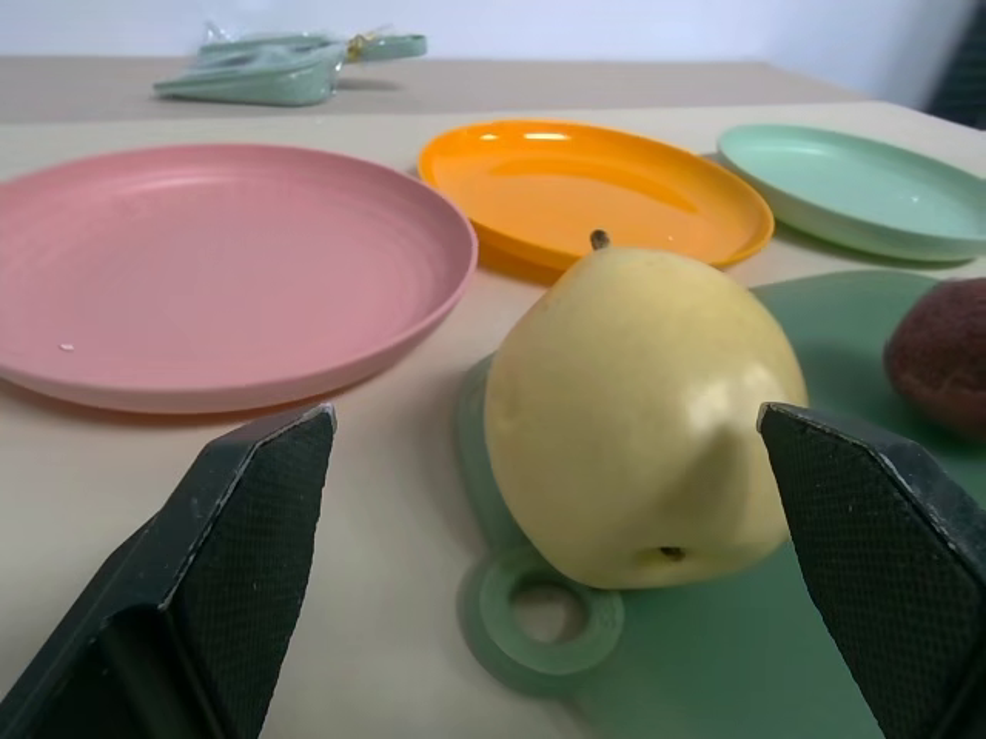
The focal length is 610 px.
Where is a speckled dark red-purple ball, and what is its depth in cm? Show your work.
Location: (935, 350)
Edges: (935, 288), (935, 419)
Size in the image = 419 - 288 = 131 px
Real size ≈ 4.6 cm
Depth = focal length · real size / size in the image = 610 · 4.6 / 131 = 21.4 cm
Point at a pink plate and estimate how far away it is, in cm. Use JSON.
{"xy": [179, 277], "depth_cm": 24.4}
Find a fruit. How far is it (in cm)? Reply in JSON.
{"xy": [627, 385], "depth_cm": 11.4}
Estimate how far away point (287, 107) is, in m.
0.452
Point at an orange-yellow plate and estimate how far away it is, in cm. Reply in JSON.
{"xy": [535, 183], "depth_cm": 36.8}
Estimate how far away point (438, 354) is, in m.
0.226
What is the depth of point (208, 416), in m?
0.190
